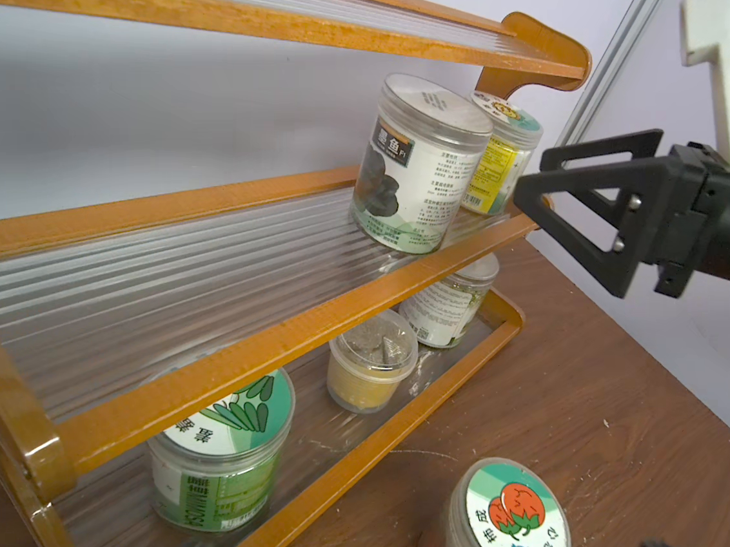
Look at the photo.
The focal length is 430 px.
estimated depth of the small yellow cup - 0.356m
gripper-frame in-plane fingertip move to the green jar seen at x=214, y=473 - left: 0.116m; down: 0.107m
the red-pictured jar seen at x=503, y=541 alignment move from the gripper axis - right: 0.054m; down: 0.166m
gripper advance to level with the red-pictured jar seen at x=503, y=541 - 0.118m
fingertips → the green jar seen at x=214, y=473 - 0.195m
